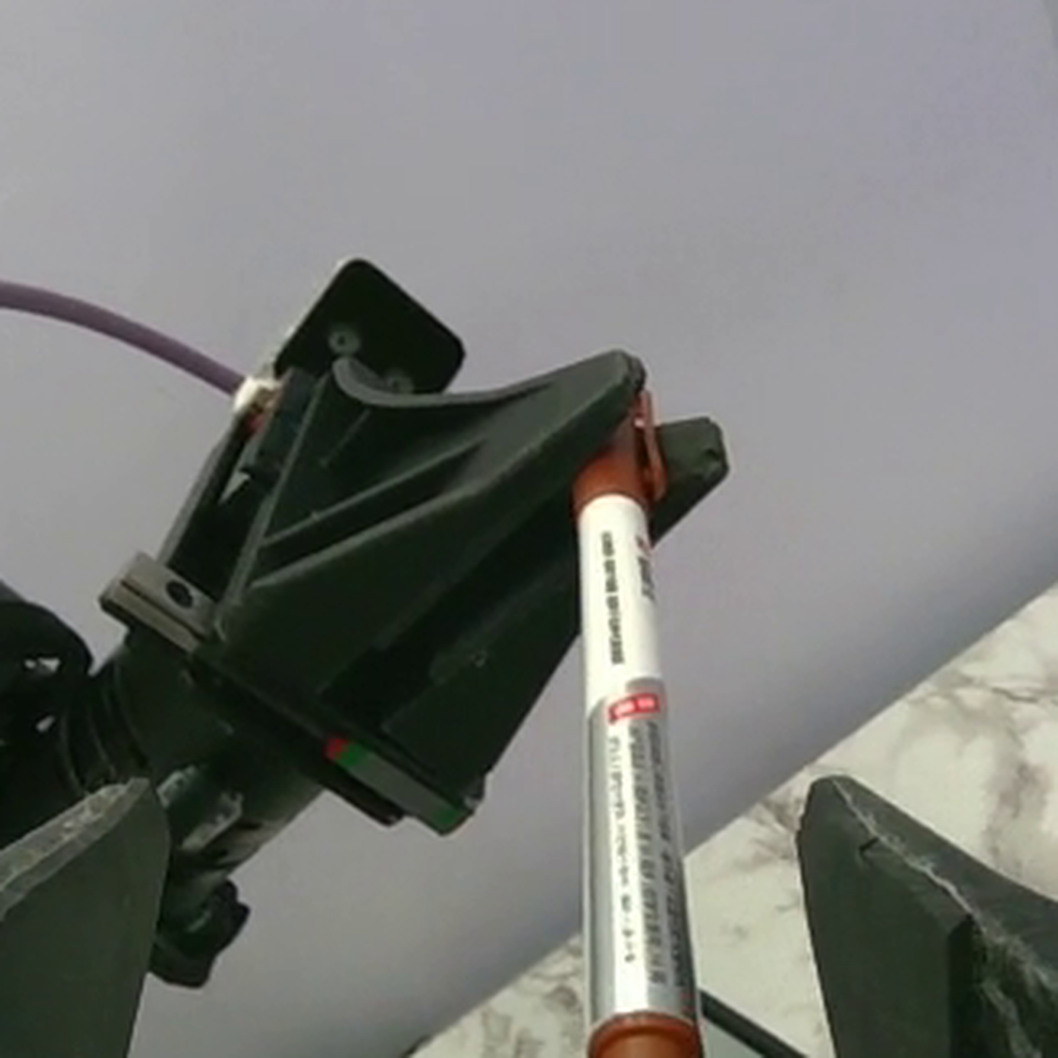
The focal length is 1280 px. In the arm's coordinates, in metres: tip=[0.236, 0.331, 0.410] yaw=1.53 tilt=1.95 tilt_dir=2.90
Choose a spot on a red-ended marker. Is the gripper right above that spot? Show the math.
Red-ended marker: at (629, 766)
Going straight down, the gripper lands: below the image
Gap right in the image ≈ 0.020 m
Gap up in the image ≈ -0.011 m (measured parallel to the ground, though from here the point appears above the landing spot)
Image right, in the arm's axes = (cos(yaw), sin(yaw)) = (cos(1.53), sin(1.53)) = (0.041, 0.999)
Image up, in the arm's axes = (-sin(yaw), cos(yaw)) = (-0.999, 0.041)
Move = gap right * image right + gap up * image up = 0.020 * (0.041, 0.999) + (-0.011) * (-0.999, 0.041) = (0.012, 0.020) m
Goal = tip + move = (0.236, 0.331) + (0.012, 0.020) = (0.248, 0.351) m
Length of the move = sqrt(0.012^2 + 0.020^2) = 0.023 m
Lined up (within 0.02 m)? 0.023 >= 0.02, so no
